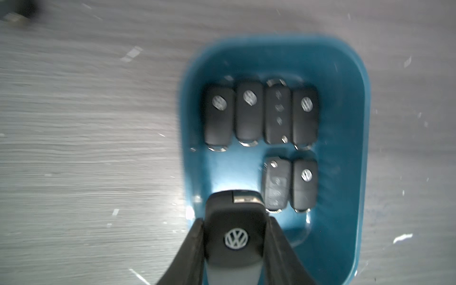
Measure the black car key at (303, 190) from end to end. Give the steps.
True size ≈ 5.9 cm
Edges: (302, 210), (306, 160)
Size in pixels = √((306 − 302)² + (210 − 160)²) = 50 px
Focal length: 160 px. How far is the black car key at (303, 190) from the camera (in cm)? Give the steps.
Depth = focal length × true size ÷ size in pixels = 160 × 5.9 ÷ 50 = 18.9 cm
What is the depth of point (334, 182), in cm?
16.4
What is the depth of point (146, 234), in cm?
20.1
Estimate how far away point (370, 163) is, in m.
0.23
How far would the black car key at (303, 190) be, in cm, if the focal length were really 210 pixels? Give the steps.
Depth = focal length × true size ÷ size in pixels = 210 × 5.9 ÷ 50 = 24.8 cm
